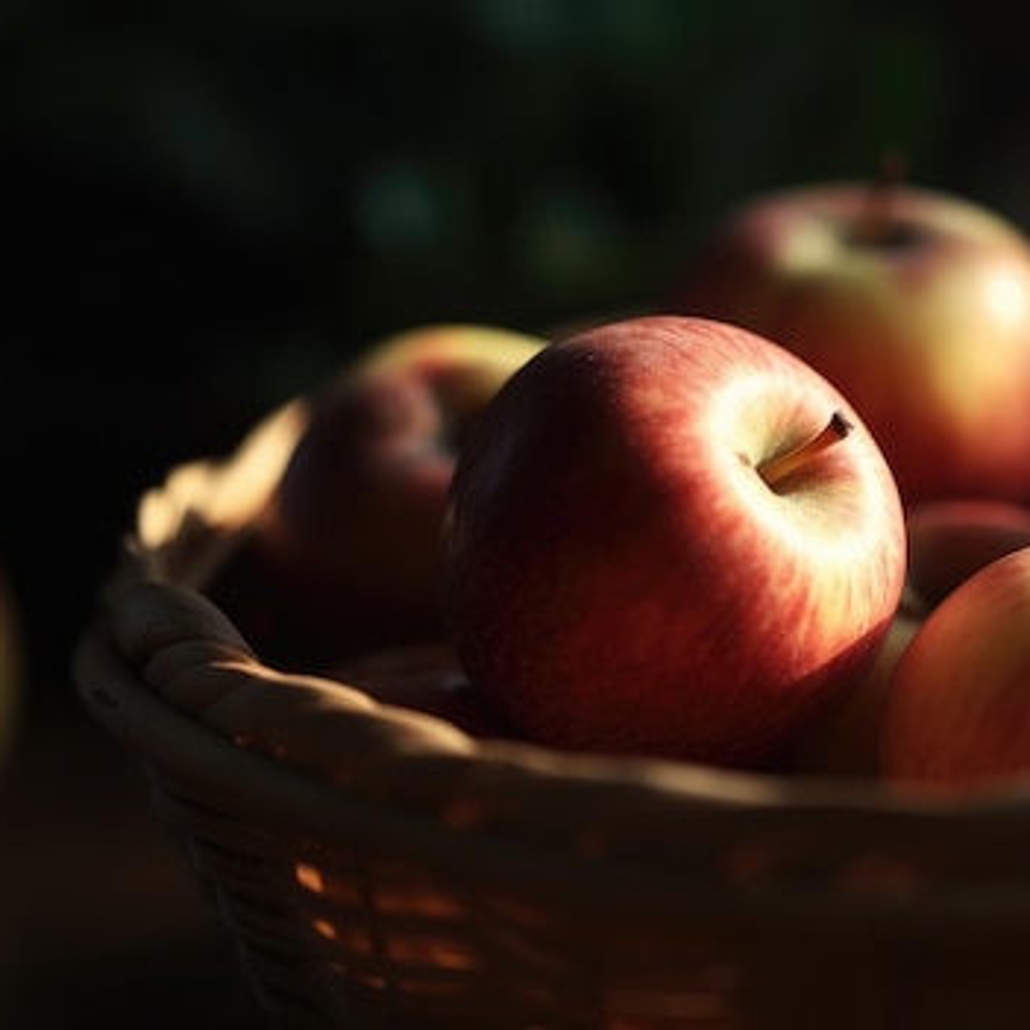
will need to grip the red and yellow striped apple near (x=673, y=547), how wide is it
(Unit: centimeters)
7.5 cm
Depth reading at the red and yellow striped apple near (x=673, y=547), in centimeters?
54.3 cm
